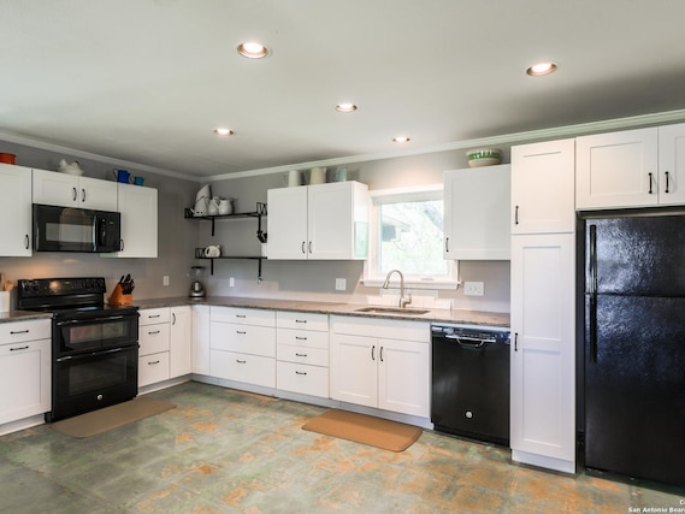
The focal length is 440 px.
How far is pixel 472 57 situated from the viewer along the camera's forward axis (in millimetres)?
2245

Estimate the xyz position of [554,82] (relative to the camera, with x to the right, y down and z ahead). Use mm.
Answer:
(1242, -1023, 2546)

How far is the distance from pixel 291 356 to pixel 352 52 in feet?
8.83

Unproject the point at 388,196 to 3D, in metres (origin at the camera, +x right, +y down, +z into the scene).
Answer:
(0.44, -0.58, 4.21)

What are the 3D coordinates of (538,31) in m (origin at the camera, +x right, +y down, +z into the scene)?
(0.90, -1.03, 1.99)

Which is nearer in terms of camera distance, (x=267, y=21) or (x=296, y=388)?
(x=267, y=21)

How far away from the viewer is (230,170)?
506 centimetres

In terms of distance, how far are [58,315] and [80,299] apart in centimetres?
74

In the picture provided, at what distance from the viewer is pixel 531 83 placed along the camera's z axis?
101 inches

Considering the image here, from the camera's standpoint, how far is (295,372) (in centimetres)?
398

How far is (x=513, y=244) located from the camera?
290cm

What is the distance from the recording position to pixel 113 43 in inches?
84.2

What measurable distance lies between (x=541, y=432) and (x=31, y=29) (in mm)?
3575

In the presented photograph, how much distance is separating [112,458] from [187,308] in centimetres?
187

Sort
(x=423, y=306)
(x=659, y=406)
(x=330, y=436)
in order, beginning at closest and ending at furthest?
(x=659, y=406) < (x=330, y=436) < (x=423, y=306)

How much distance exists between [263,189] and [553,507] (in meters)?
3.97

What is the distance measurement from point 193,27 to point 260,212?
9.52ft

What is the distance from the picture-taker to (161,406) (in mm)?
3894

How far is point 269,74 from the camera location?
97.2 inches

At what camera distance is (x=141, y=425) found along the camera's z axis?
3.46 m

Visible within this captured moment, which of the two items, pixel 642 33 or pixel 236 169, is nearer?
pixel 642 33

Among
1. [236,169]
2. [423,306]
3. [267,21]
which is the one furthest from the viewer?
[236,169]

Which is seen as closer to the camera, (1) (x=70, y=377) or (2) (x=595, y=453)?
(2) (x=595, y=453)
